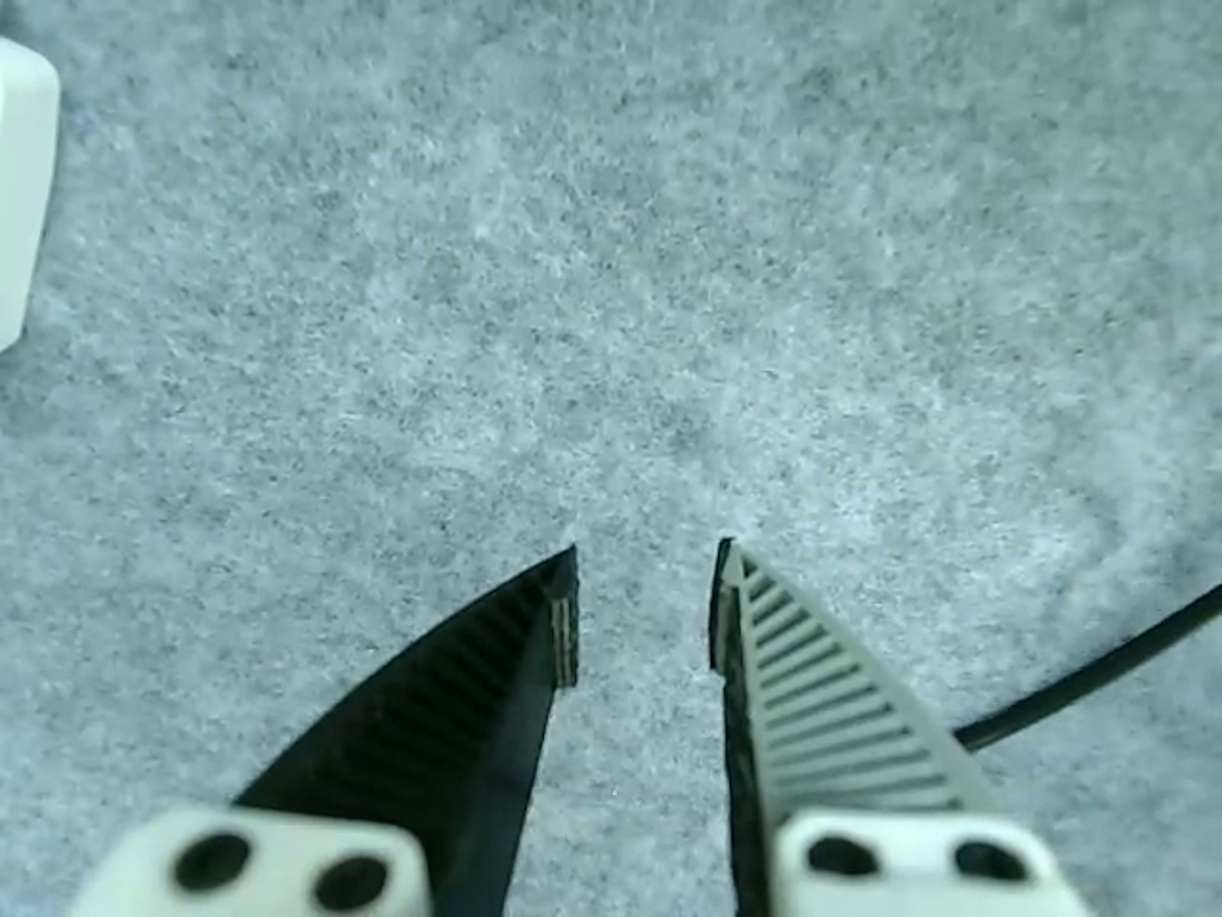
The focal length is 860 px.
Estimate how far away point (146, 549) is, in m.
0.16
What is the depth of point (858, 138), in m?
0.13
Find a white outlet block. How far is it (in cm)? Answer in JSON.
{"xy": [10, 172], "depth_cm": 12.2}
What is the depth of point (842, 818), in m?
0.08
